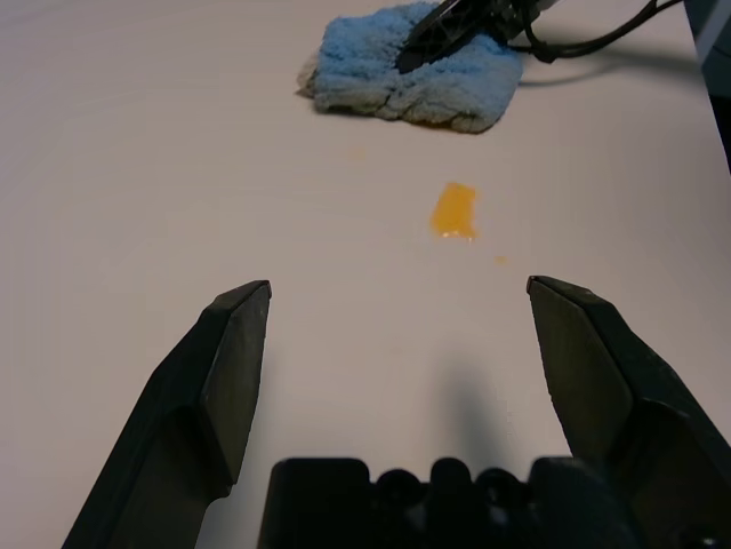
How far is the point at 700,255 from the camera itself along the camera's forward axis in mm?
227

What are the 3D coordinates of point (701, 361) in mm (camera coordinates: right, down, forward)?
(136, 35, 181)

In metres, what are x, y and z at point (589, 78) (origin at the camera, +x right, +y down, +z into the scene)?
(0.187, -0.166, 0.375)

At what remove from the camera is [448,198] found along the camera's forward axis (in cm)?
25.2

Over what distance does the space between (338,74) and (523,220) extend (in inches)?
6.60

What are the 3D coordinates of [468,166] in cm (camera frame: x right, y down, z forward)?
(6.3, -6.7, 27.6)

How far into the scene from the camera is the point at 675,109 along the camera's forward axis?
13.56 inches

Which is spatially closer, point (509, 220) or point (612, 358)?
point (612, 358)

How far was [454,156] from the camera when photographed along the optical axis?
28.4 cm

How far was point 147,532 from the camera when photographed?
0.214 ft

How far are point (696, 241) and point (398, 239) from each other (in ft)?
0.515

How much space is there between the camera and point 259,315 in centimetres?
11.2

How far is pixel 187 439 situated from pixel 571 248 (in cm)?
20.5

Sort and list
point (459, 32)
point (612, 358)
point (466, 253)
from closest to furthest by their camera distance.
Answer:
point (612, 358) < point (466, 253) < point (459, 32)

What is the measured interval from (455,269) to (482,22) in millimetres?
225

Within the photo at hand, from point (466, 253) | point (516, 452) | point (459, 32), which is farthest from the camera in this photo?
point (459, 32)

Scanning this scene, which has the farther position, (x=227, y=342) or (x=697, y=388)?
(x=697, y=388)

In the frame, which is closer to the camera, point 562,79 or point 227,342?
point 227,342

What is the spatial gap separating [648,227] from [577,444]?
0.192 m

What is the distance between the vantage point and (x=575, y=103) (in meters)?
0.343

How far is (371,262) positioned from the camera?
0.701ft

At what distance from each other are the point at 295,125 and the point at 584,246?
0.196m

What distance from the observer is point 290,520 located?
0.058 metres
